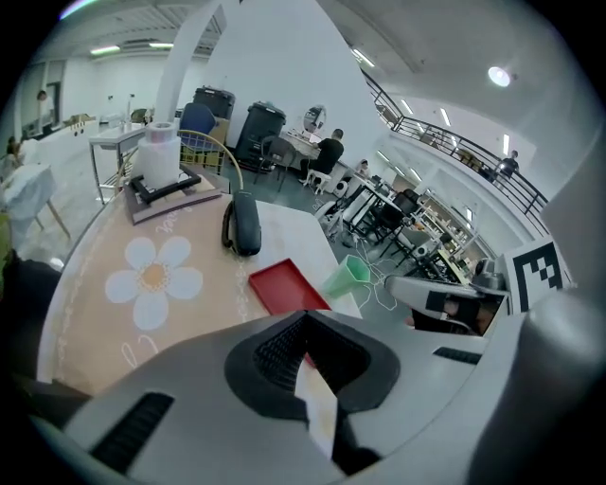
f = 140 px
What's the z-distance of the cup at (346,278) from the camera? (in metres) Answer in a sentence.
From the viewpoint of this photo, the cup at (346,278) is 0.26 m away.

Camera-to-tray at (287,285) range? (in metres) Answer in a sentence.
The depth of the tray at (287,285) is 0.27 m.

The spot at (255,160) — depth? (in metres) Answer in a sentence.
The depth of the spot at (255,160) is 2.01 m.

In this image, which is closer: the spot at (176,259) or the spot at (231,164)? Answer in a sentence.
The spot at (176,259) and the spot at (231,164) differ in depth, and the closer of them is the spot at (176,259).

